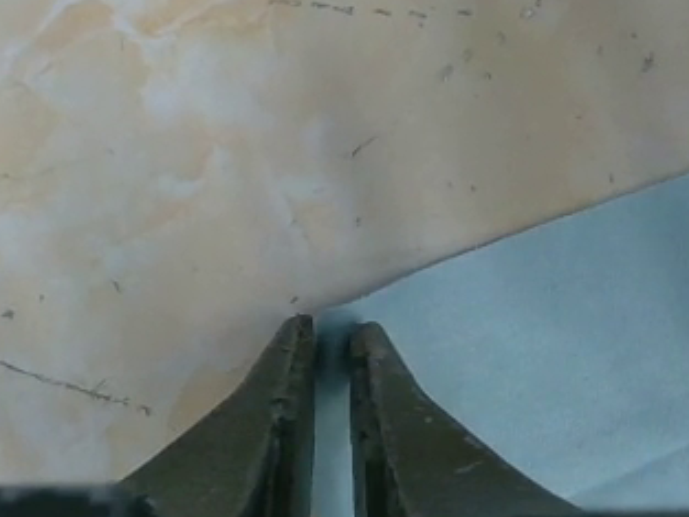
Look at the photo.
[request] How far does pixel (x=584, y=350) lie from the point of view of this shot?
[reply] 16.2 centimetres
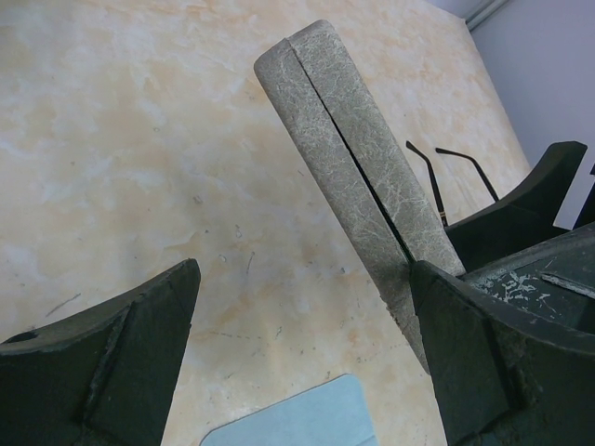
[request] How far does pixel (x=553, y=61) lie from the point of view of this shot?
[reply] 65.1 centimetres
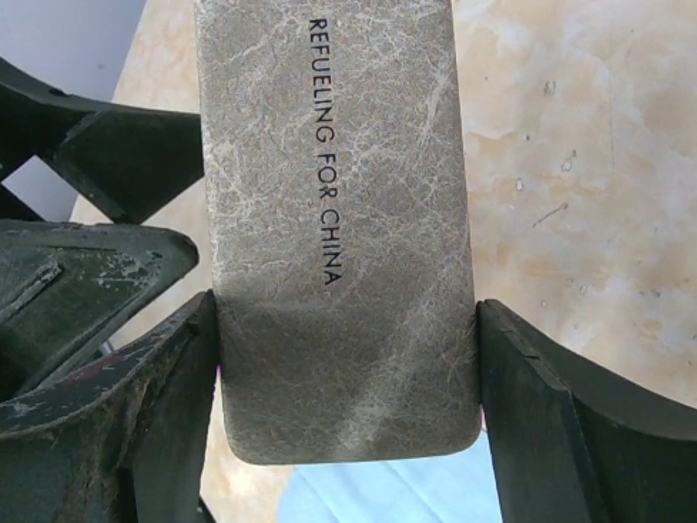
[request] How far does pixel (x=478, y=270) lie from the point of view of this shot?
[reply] 27.2 centimetres
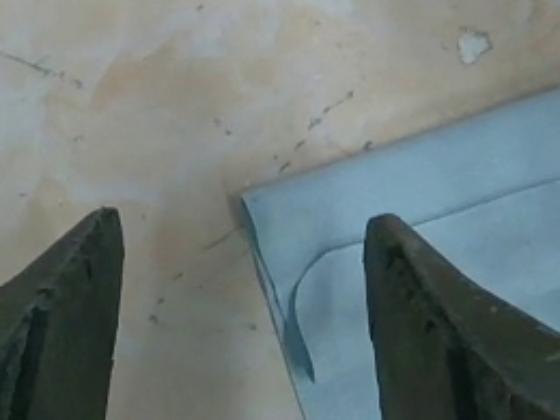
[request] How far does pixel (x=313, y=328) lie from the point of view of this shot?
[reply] 18.3 centimetres
